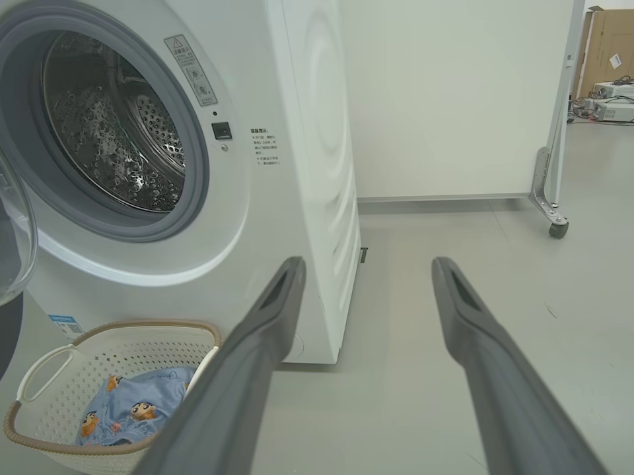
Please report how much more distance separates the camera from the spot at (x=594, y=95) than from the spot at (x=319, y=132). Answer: 157.6 centimetres
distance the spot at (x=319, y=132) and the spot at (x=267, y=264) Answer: 21.4 centimetres
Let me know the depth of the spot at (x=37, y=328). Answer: 88.0 centimetres
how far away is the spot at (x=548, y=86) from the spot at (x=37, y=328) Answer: 147.9 centimetres
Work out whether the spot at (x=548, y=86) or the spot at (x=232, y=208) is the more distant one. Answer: the spot at (x=548, y=86)
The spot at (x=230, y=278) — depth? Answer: 52.6 centimetres
